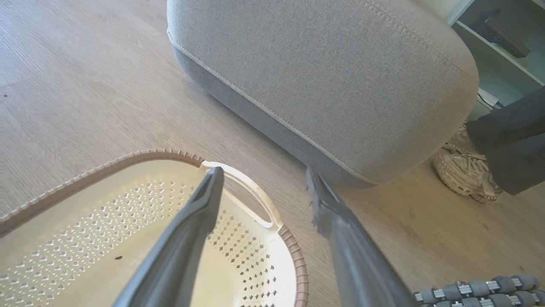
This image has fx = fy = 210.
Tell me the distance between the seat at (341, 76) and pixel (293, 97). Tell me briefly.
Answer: Around 8.7cm, point to point.
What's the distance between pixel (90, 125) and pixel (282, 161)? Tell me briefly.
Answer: Roughly 38.6cm.
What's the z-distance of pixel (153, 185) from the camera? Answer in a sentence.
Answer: It's about 24.4cm away.
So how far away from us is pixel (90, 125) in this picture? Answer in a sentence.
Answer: Pixel (90, 125) sits about 36.4cm away.
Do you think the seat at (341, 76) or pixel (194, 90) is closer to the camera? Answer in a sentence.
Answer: Pretty sure it's the seat at (341, 76).
